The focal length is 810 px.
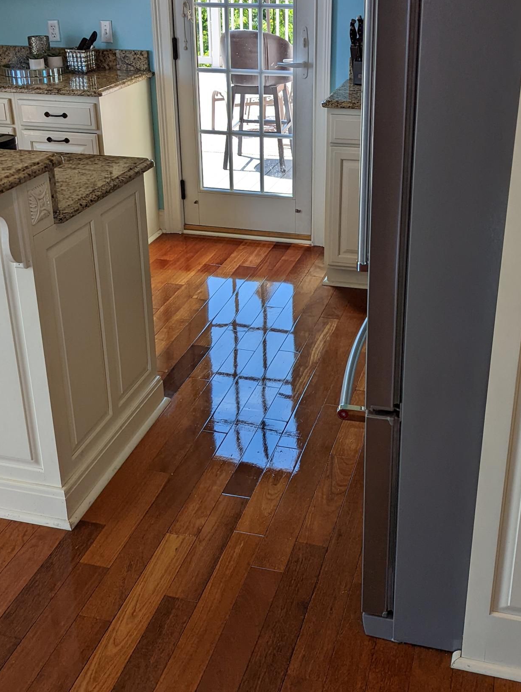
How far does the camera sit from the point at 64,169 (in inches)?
105

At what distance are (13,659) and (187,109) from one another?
3246 mm

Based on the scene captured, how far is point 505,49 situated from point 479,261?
399 millimetres

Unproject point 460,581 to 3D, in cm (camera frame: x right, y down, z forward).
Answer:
(47, 55, 193)

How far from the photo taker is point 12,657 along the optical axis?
2.05m

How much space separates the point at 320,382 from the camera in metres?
3.24

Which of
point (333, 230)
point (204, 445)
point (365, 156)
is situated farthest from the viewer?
point (333, 230)

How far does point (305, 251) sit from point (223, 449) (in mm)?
1962

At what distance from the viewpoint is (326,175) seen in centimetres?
391

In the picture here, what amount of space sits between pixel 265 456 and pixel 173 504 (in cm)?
39

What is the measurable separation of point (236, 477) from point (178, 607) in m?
0.59

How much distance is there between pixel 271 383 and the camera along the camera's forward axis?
10.7 feet

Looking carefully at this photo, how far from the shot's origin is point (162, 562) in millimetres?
2349

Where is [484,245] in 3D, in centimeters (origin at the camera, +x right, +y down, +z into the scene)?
(44, -20, 157)

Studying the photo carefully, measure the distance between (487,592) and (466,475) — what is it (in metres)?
0.28

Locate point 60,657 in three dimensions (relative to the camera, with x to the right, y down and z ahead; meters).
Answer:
(-0.50, 0.77, 2.05)

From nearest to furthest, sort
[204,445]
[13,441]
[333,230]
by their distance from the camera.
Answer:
[13,441]
[204,445]
[333,230]

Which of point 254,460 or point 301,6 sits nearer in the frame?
point 254,460

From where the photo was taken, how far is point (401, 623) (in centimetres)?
203

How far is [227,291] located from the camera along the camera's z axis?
406 centimetres

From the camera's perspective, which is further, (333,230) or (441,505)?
(333,230)

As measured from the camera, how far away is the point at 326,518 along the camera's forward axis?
2.50 meters

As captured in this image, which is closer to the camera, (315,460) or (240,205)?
(315,460)
